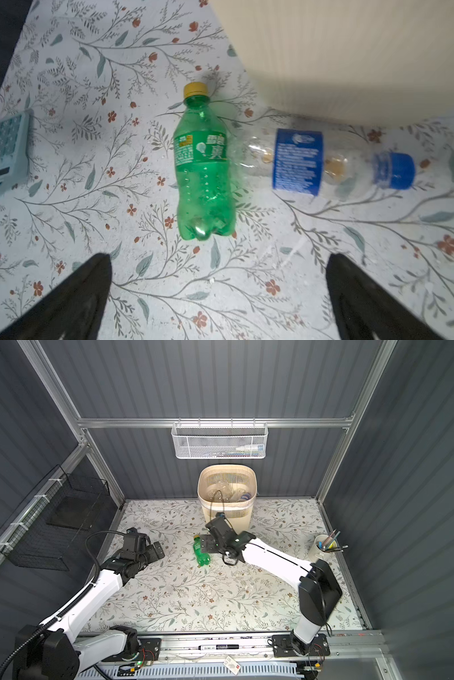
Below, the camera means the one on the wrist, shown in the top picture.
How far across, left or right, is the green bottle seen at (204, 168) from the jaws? 0.5 inches to the left
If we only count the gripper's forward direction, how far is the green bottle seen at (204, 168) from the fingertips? 4.8 inches
